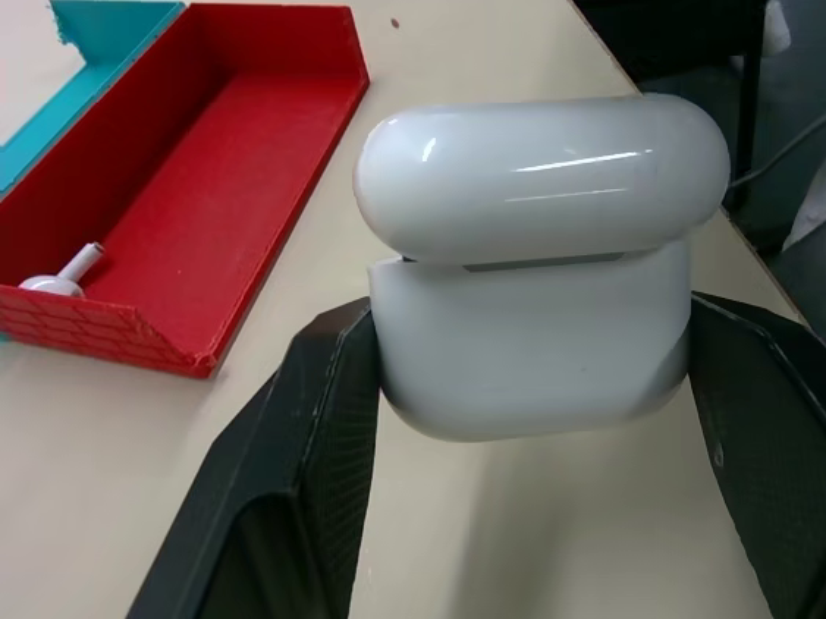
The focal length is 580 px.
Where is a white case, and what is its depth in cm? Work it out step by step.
Pixel: (537, 267)
Endpoints: (537, 103), (557, 431)
Span in pixels = √((557 − 537)² + (431 − 103)²) = 329 px
True span ≈ 4.8 cm
Depth = focal length × true span / span in pixels = 580 × 4.8 / 329 = 8.5 cm
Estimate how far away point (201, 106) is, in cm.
25.2
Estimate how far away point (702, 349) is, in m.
0.089
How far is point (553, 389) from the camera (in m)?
0.086
